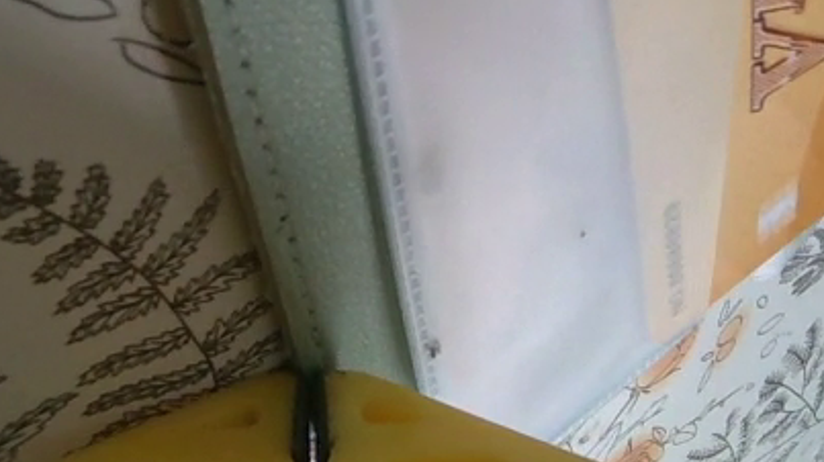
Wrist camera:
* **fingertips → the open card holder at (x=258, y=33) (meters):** 0.05
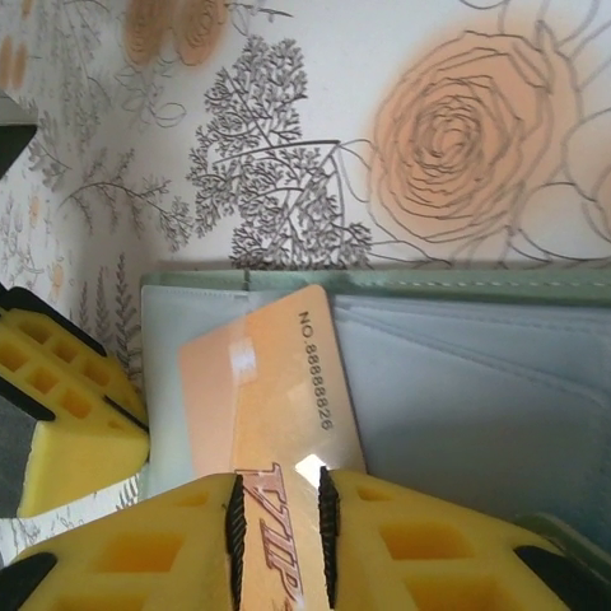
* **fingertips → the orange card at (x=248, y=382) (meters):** 0.04
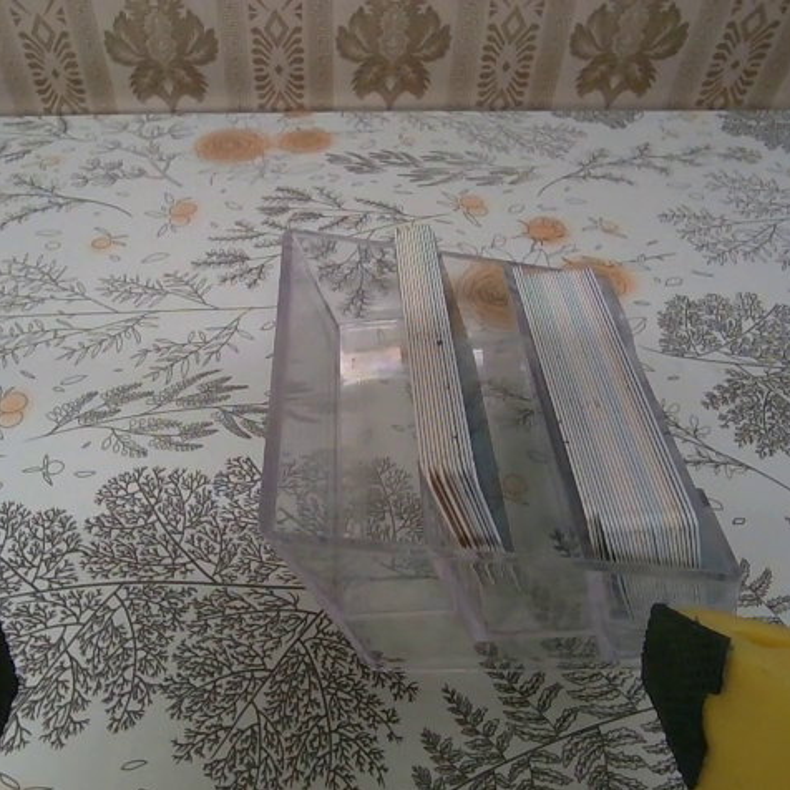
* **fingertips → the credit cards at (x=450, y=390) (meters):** 0.07
